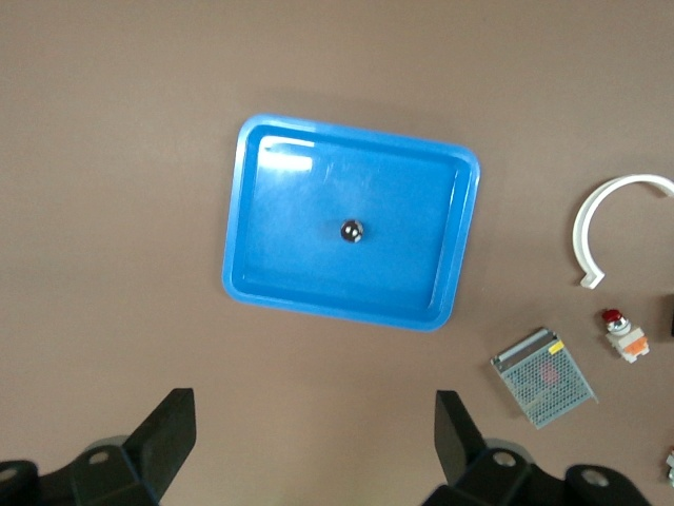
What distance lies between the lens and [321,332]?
627mm

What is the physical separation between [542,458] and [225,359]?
537 mm

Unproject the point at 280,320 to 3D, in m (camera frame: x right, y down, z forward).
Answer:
(-0.091, 0.097, 0.624)

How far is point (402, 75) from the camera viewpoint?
566 mm

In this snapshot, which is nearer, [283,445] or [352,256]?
[352,256]

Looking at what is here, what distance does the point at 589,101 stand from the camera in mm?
571

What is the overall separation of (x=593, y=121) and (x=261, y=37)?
48.1 centimetres

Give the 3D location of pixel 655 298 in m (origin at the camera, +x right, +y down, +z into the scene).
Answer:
(0.482, 0.063, 0.618)

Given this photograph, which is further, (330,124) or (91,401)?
(91,401)

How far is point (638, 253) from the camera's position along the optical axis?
0.61m

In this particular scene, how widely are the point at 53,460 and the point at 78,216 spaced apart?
1.330ft

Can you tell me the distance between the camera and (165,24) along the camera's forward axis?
21.88 inches

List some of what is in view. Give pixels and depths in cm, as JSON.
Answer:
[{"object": "blue tray", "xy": [243, 211], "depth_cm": 58.3}]

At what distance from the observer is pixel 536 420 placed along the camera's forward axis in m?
0.62

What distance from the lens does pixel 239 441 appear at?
0.66m

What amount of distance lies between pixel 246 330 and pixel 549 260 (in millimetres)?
469

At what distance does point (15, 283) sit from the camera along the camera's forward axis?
61.4 centimetres

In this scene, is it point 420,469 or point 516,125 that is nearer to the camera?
point 516,125
